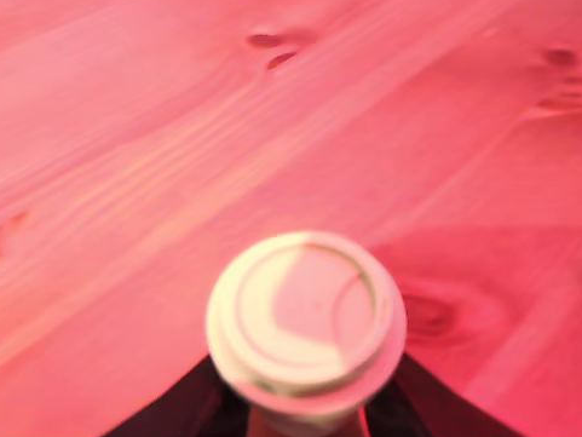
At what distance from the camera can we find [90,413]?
136mm

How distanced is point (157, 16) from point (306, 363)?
0.709ft

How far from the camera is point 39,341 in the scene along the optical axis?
0.486 ft

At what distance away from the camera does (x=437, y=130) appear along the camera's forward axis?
0.205 metres

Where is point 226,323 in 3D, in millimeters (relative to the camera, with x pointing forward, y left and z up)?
(90, 11, -17)

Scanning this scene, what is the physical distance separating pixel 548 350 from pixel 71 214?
0.148 m

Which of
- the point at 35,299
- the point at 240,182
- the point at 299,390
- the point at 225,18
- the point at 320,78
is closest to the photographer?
the point at 299,390

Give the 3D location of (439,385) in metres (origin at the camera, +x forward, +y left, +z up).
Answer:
(0.095, -0.026, -0.029)

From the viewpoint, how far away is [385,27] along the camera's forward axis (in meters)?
0.250

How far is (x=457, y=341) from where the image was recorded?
149 mm

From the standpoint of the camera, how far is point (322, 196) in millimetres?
183

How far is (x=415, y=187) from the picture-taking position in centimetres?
18.6

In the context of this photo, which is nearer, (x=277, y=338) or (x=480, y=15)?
(x=277, y=338)

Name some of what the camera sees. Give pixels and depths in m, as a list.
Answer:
- coffee capsule (304, 322): 0.090 m

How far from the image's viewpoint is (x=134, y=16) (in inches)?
10.05

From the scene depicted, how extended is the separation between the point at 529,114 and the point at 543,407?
0.383 feet

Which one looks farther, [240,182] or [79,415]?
[240,182]
